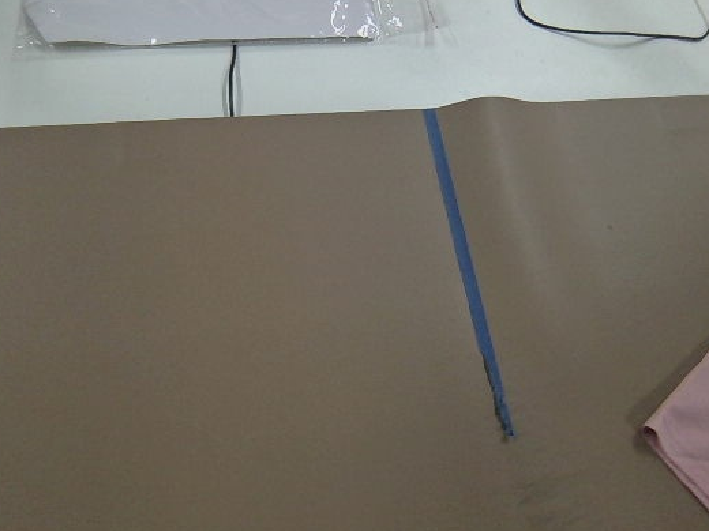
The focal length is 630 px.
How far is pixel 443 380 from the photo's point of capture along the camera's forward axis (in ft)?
1.36

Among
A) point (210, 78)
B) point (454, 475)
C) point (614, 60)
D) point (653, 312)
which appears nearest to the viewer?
point (454, 475)

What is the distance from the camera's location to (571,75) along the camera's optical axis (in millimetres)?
675

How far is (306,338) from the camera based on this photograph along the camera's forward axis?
412 mm

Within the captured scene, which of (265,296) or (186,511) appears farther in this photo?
(265,296)

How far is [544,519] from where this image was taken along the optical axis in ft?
1.28

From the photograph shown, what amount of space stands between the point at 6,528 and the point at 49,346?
10.3 cm

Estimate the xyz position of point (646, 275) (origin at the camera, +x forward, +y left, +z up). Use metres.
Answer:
(0.469, -0.215, -0.008)

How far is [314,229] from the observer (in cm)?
44.3

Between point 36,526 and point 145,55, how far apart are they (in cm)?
42.8

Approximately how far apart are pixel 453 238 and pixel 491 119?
4.49 inches

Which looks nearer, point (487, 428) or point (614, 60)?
point (487, 428)

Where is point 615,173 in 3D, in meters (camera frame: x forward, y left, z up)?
(0.501, -0.206, 0.073)

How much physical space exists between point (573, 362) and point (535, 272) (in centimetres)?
6.8

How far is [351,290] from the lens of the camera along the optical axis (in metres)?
0.43

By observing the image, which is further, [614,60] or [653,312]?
[614,60]

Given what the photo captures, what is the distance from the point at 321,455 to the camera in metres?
0.39

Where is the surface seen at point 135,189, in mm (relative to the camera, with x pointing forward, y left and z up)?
(435, 150, 52)

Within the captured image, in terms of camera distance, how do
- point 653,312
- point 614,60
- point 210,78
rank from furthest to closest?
point 614,60, point 210,78, point 653,312

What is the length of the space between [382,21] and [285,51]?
0.371 ft

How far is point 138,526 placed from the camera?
1.167 ft

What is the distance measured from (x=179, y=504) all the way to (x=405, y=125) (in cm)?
30.8

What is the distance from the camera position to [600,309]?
45.2 centimetres
